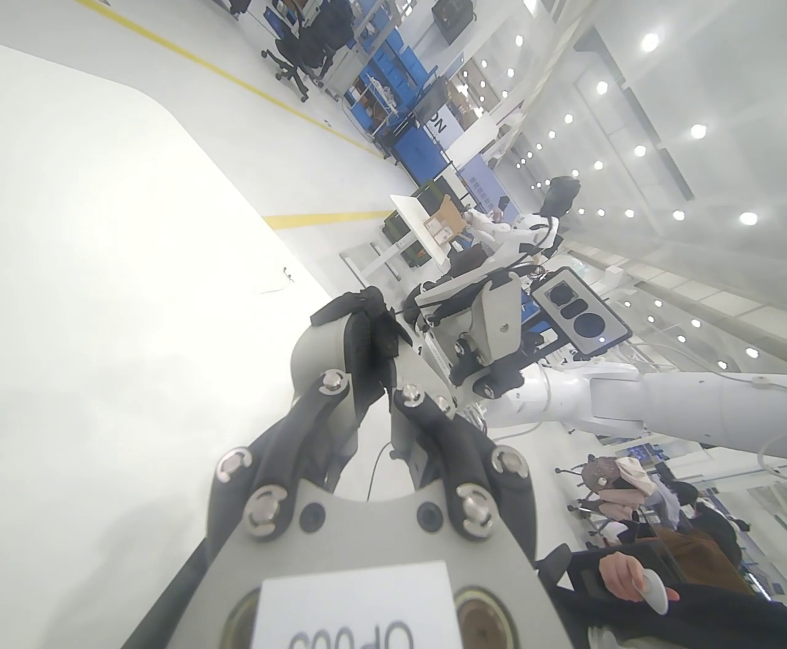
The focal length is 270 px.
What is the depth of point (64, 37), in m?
1.329
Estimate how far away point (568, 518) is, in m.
2.766
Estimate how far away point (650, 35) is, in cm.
357.6
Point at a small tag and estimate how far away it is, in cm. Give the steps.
Pixel: (395, 607)
Edge pixels: (259, 605), (454, 605)
Apparent size = 454 - 259 = 195 px
Actual size: about 3.4 cm
Distance from the camera = focal length * actual size / apparent size = 270 * 3.4 / 195 = 4.7 cm
